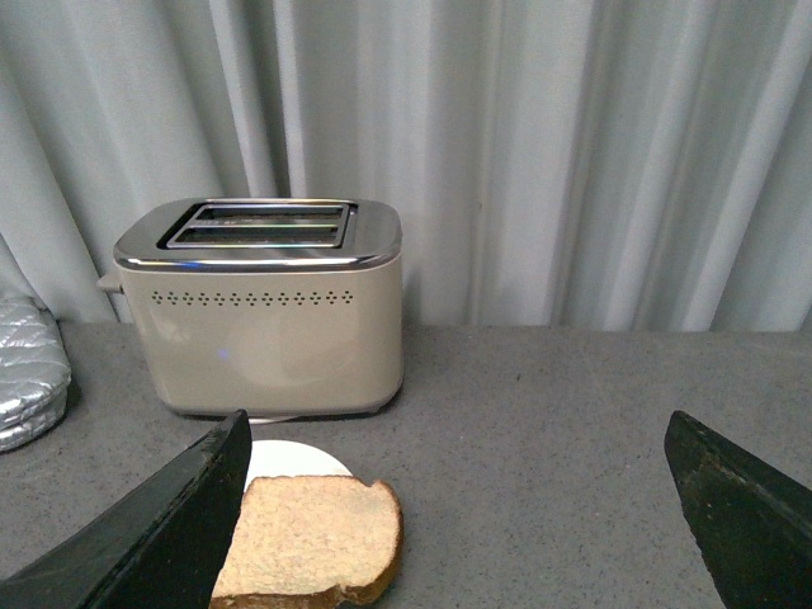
true width of the toaster at <267, 301> (cm)	23.8
the toaster at <267, 301> compared to the bread at <317, 542>, nearer	bread
measured depth of the plate at <274, 457> (cm)	45.0
camera-to-silver quilted mitt at <34, 368> distance (cm)	51.4
